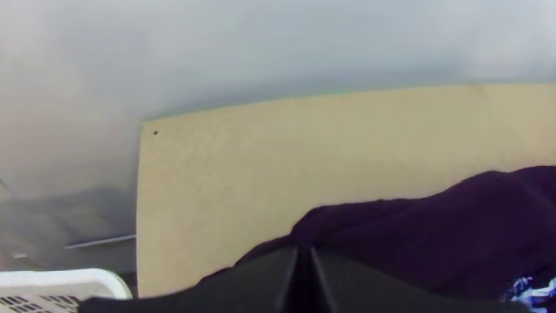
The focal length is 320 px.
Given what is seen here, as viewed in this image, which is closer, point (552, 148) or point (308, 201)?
point (308, 201)

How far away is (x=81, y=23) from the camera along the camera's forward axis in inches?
13.65

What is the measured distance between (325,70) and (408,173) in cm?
21.4

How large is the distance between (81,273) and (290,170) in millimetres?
306

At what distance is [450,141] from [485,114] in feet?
0.394

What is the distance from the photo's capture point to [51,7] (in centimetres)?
31.1

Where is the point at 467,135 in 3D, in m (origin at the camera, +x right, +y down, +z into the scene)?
(0.308, -0.037, 0.463)

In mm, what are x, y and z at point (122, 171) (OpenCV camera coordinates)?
(-306, 27, 583)

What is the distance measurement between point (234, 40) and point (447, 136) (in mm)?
354

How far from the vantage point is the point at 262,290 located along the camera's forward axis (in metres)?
0.060

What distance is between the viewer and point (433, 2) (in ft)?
1.424

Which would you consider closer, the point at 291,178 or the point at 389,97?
the point at 291,178

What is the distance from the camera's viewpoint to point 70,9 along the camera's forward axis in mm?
326

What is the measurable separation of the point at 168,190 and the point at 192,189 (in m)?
0.034

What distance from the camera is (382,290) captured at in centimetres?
5.8

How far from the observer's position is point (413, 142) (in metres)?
0.452

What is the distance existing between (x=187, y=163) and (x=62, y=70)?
0.244 meters

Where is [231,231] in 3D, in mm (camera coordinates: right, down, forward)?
(-57, 88, 376)

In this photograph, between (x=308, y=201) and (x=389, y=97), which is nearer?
(x=308, y=201)

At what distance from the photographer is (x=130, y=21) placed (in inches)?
14.48

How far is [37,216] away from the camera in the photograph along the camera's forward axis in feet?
2.031
